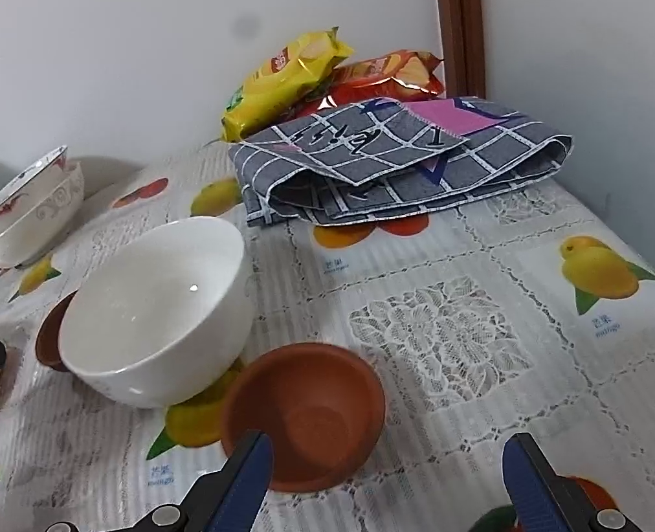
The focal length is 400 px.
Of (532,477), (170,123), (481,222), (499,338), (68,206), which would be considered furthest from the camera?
(170,123)

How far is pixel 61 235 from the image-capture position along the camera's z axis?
0.45 m

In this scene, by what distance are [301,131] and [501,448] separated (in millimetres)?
325

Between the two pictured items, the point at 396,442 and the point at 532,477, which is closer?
the point at 532,477

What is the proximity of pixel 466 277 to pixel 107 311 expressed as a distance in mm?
226

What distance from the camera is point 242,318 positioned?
19.4cm

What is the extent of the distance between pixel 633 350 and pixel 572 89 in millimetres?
362

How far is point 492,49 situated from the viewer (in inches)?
20.25

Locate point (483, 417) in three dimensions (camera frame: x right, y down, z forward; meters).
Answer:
(0.069, 0.067, 0.159)

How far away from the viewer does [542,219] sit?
0.26 m

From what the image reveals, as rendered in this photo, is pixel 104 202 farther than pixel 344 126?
Yes

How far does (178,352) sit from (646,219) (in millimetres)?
431

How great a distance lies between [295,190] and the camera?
0.30 m

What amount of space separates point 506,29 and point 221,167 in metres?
0.43

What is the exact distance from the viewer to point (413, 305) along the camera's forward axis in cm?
22.1

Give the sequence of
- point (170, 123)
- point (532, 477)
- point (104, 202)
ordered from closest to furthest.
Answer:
1. point (532, 477)
2. point (104, 202)
3. point (170, 123)

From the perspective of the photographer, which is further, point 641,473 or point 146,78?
point 146,78

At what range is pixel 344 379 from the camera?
0.17 meters

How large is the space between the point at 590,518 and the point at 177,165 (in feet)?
1.89

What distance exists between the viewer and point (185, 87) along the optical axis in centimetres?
53.9

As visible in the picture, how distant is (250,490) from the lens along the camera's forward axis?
8.4 cm

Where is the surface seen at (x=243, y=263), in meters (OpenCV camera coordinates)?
(-0.041, -0.002, 0.194)

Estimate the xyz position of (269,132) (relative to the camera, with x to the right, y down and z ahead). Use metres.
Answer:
(-0.061, -0.136, 0.388)
